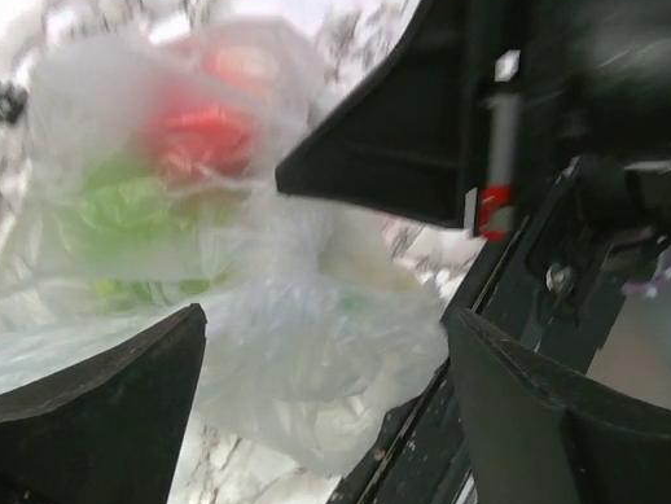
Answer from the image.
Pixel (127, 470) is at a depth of 9.8 cm.
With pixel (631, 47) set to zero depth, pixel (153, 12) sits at 23.0 cm.
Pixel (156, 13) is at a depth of 36.4 cm.
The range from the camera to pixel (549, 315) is 44.7 cm.
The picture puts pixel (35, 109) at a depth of 32.3 cm.
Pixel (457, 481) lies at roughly 38.9 cm from the camera.
